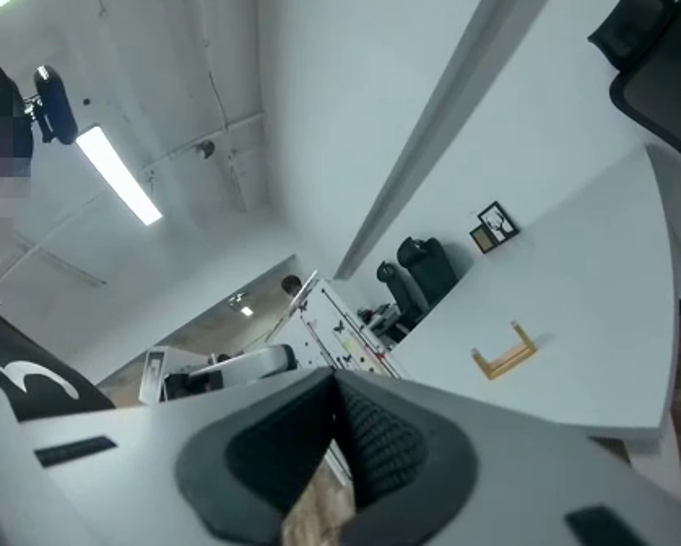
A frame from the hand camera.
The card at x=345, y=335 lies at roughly 17 cm from the camera.
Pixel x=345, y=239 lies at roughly 237 cm from the camera.
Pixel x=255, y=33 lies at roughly 135 cm from the camera.
